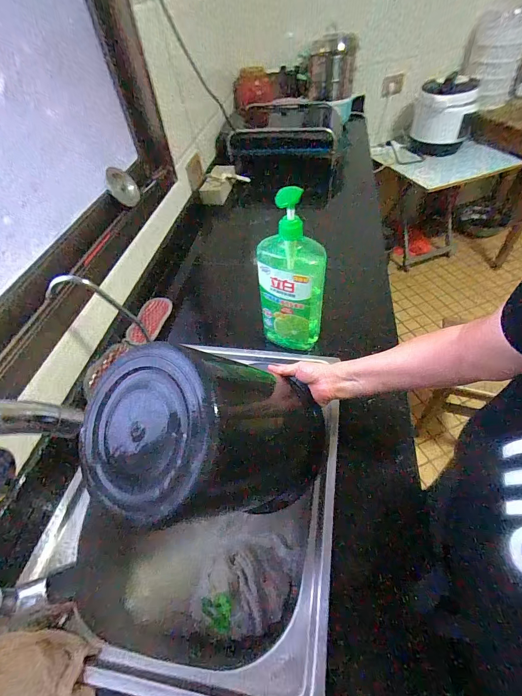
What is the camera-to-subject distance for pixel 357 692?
29.0cm

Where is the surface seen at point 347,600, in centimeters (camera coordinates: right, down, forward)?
(11.0, 31.4, 36.8)

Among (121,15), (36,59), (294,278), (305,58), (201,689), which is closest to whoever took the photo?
(201,689)

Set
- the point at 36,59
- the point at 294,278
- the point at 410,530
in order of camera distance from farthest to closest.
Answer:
the point at 36,59 → the point at 294,278 → the point at 410,530

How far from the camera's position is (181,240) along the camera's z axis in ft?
2.91

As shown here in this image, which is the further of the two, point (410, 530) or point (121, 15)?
point (121, 15)

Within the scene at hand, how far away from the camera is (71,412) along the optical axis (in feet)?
0.80

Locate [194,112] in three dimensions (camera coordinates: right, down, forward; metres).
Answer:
(-0.200, -0.736, 1.080)

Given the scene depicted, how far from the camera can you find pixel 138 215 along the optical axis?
783 mm

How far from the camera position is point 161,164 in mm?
904

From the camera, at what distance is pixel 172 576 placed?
1.685ft

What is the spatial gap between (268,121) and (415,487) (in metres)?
1.58

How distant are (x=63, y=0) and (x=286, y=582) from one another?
1069mm

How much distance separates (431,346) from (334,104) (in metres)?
1.35

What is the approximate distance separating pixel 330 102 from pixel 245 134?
438mm

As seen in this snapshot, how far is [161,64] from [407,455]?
1.07 metres

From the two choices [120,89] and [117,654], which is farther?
[120,89]

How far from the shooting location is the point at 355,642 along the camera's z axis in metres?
0.33

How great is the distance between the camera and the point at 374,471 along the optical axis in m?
0.46

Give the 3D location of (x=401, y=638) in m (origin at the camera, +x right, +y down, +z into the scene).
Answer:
(0.157, 0.324, 0.324)

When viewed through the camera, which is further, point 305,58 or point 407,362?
point 305,58

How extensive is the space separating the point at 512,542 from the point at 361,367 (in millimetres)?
276

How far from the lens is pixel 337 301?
59.1 centimetres
